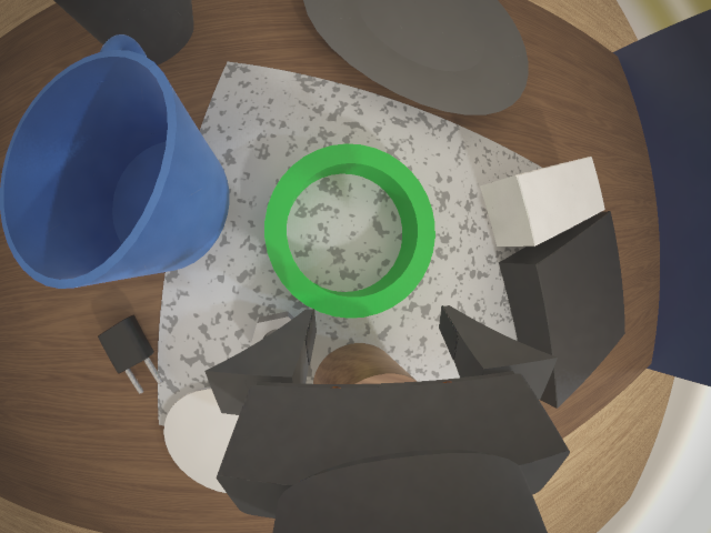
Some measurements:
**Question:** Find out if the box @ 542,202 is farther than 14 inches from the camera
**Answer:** No

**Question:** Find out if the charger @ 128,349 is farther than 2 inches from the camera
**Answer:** Yes

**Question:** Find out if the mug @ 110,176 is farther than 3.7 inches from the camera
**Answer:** Yes

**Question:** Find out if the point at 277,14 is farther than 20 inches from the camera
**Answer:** No

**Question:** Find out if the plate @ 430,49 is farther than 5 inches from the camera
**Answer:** Yes

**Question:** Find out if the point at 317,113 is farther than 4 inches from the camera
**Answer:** Yes

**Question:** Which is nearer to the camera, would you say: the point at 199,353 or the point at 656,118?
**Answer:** The closer one is the point at 199,353.

